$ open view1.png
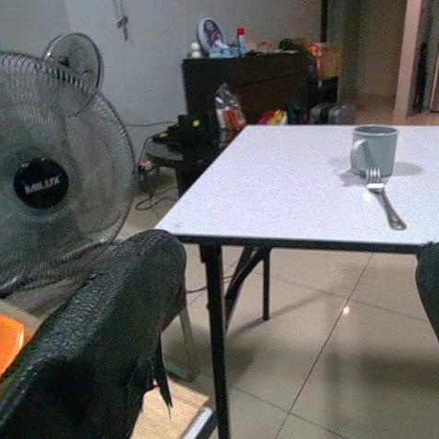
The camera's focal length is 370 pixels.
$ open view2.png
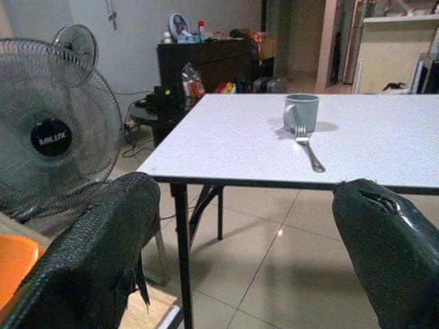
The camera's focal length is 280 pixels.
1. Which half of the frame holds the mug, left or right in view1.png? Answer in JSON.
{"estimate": "right"}
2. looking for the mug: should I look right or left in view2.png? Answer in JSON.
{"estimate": "right"}
